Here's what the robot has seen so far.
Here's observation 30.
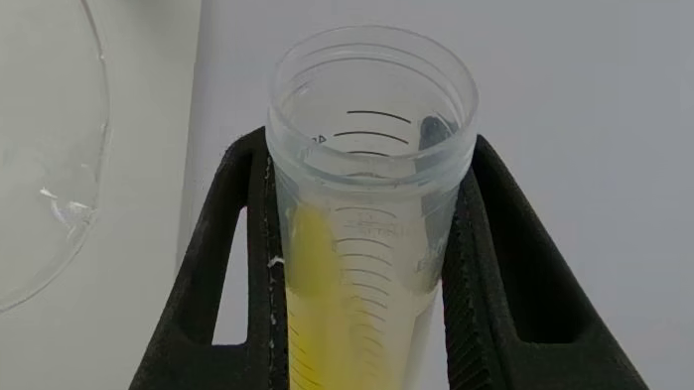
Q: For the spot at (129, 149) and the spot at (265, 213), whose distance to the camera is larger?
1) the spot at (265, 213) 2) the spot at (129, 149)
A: 2
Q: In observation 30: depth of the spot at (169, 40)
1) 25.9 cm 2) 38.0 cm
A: 2
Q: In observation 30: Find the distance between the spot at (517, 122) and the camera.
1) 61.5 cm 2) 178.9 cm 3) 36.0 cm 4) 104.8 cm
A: 3
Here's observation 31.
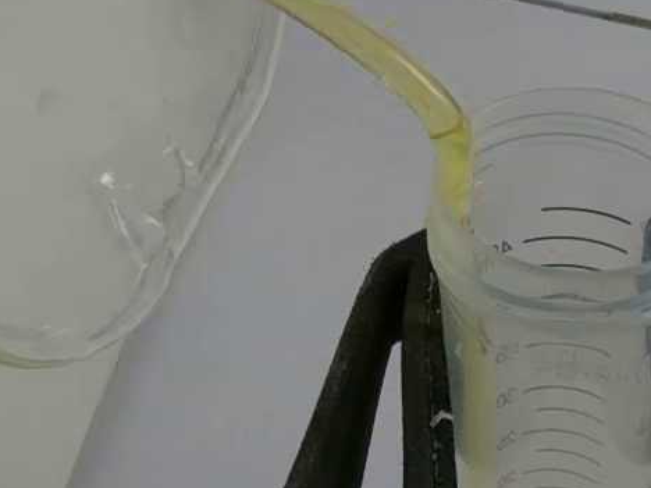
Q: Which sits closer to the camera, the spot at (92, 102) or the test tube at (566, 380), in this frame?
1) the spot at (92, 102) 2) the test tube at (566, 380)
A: 2
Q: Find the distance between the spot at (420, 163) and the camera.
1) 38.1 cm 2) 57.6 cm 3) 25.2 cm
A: 1
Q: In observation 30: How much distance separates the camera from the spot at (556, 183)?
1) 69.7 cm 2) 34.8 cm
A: 2
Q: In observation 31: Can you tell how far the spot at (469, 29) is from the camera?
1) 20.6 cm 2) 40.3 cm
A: 2
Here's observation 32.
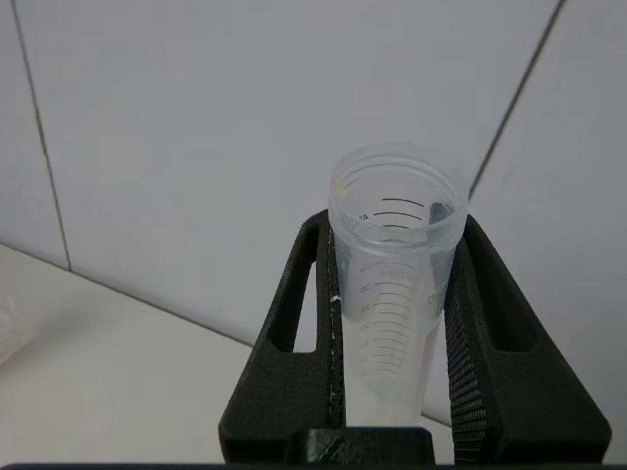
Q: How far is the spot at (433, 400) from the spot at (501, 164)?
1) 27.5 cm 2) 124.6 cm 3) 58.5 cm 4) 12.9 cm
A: 1
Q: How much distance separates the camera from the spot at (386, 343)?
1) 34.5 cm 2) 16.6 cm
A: 2
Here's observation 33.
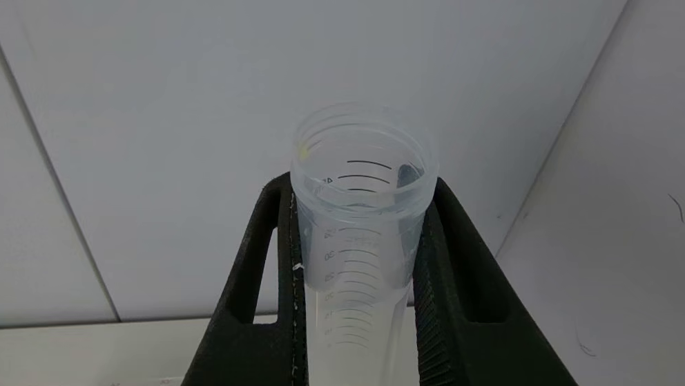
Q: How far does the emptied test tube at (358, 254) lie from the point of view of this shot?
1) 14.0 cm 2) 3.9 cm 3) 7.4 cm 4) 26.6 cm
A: 1
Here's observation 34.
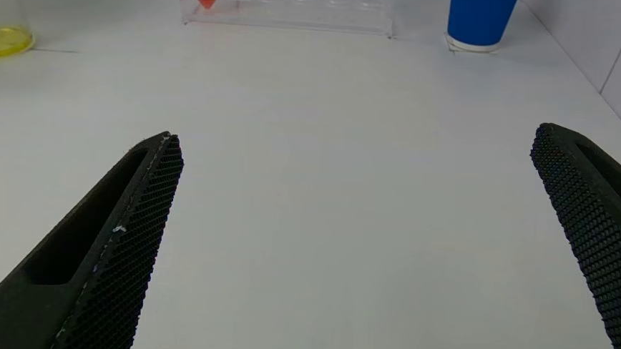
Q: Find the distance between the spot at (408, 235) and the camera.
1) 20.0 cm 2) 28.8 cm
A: 2
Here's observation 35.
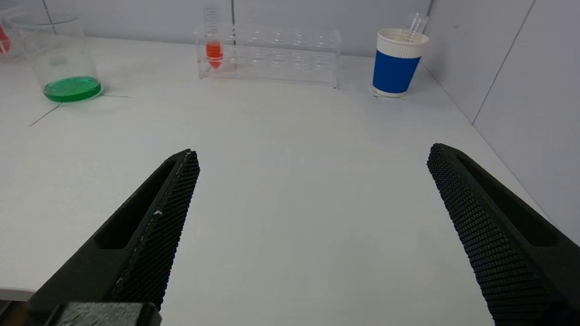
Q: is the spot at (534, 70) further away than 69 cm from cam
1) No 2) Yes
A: 1
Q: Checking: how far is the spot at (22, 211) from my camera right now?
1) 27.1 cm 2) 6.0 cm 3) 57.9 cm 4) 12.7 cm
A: 1
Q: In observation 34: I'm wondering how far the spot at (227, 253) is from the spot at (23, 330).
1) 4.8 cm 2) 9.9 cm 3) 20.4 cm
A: 3
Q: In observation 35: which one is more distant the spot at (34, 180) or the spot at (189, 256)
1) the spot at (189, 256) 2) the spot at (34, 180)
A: 2
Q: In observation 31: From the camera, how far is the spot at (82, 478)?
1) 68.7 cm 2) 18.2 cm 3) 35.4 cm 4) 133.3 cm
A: 3
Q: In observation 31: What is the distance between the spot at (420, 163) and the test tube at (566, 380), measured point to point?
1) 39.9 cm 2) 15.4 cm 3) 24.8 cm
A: 3
